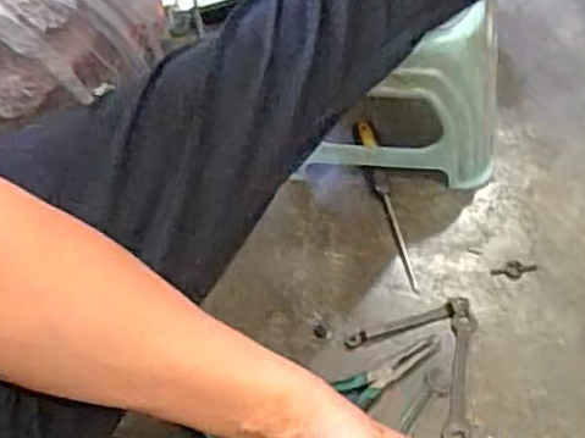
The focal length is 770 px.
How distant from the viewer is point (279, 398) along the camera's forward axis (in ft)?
1.413

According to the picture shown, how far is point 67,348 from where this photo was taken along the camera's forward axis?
15.46 inches

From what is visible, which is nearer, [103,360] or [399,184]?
[103,360]

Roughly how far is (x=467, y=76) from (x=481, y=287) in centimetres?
24.3

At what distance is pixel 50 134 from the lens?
56.3 centimetres

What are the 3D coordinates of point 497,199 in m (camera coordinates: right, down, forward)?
(0.244, -0.023, 0.894)

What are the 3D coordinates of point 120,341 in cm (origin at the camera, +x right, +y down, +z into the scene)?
(-8.7, 6.3, 40.2)

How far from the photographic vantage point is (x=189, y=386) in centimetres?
42.1

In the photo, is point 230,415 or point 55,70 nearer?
point 230,415

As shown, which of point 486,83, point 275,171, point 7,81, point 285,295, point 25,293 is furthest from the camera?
point 285,295

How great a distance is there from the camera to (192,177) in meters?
0.581

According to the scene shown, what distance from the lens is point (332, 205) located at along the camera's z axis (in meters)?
0.906

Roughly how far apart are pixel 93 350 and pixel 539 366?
0.552m

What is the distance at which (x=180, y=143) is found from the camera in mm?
583

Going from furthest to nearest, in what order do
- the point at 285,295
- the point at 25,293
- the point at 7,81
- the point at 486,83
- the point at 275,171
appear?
the point at 285,295 > the point at 486,83 > the point at 7,81 > the point at 275,171 > the point at 25,293

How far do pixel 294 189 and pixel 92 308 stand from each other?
1.763 ft

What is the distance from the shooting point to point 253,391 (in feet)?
1.406

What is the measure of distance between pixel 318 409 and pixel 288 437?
0.022m

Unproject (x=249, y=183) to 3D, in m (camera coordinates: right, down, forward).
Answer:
(-0.033, -0.027, 0.598)

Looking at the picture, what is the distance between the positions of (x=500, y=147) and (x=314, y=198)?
24.0 cm

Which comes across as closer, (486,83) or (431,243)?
(486,83)

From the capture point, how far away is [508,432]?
0.771 metres

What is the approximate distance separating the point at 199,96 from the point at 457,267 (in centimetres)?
39.5
